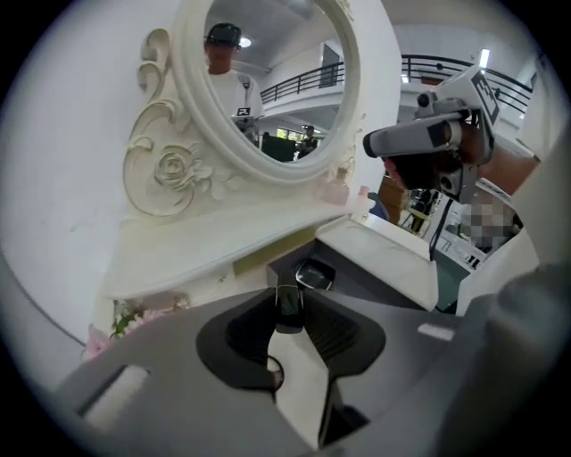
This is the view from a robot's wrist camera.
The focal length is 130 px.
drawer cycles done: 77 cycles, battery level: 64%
> Please give distance of the spot at (315, 273) from the surface at (399, 232).
~46.2 centimeters
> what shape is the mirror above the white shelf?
it's oval.
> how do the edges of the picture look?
dark and blurry
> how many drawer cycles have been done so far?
77 drawer cycles have been done.
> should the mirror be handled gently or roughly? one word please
gently
